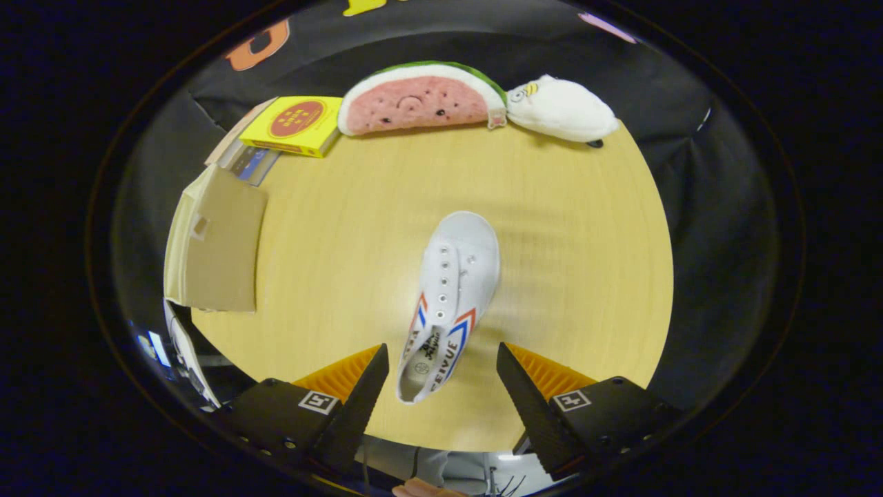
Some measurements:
1. Does a 10 cm opening suffice to grasp the white canvas shoe across its width? Write 1 for yes and 0 for no.
1
2. How far back from the lens is the white canvas shoe (cm)?
20.1
3. So which is further, the yellow book or the white plush toy?
yellow book
4. Measure the straight-line distance from the wooden table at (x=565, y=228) to the watermelon-slice plush at (x=421, y=100). In cm, please.
29.4
5. Measure the straight-line distance from the white canvas shoe at (x=452, y=297) to the yellow book at (x=295, y=124). In cm, please.
49.5
